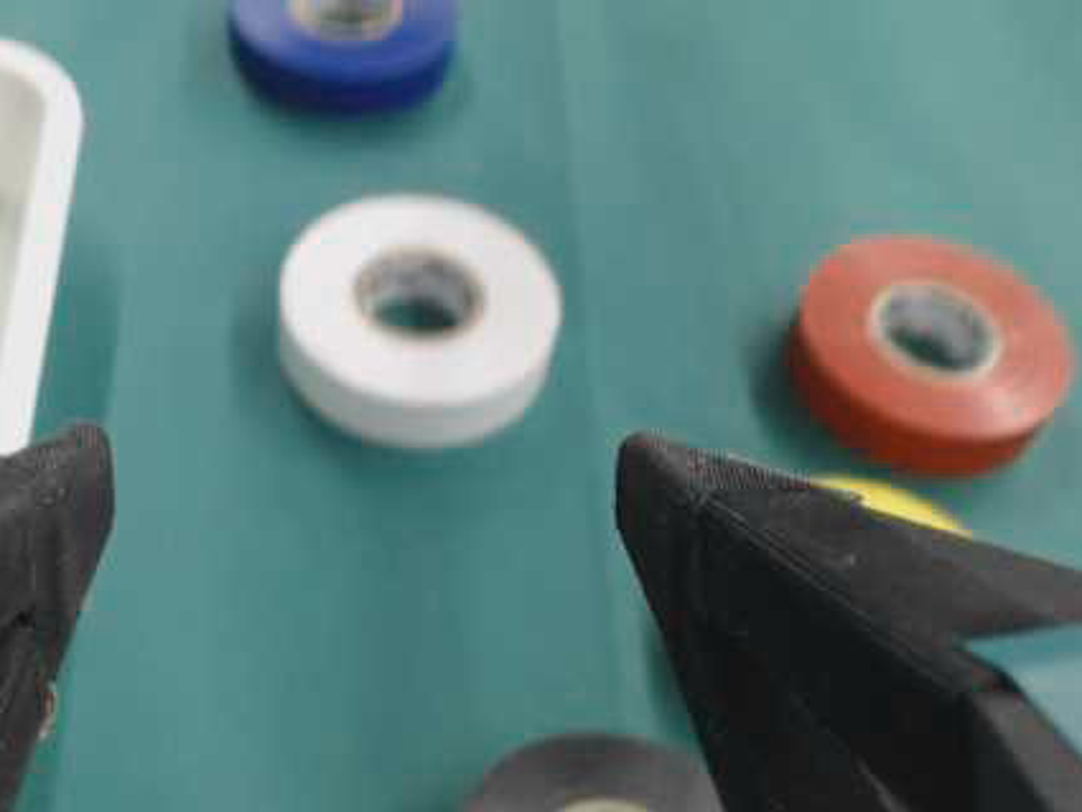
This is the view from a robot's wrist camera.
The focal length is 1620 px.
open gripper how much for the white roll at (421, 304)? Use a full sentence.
The estimated width of the white roll at (421, 304) is 74 mm.

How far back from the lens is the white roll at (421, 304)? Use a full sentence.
In this image, the depth of the white roll at (421, 304) is roughly 456 mm.

